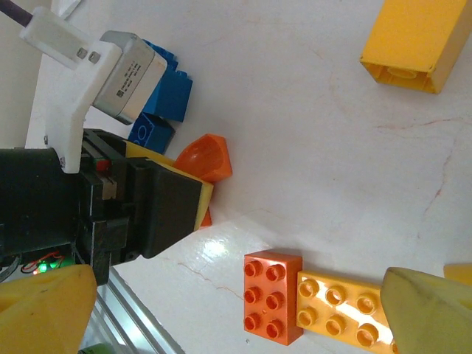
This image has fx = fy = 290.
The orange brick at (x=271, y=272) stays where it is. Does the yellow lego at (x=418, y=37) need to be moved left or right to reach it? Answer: Left.
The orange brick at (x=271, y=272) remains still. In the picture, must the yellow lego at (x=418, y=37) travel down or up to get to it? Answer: Down.
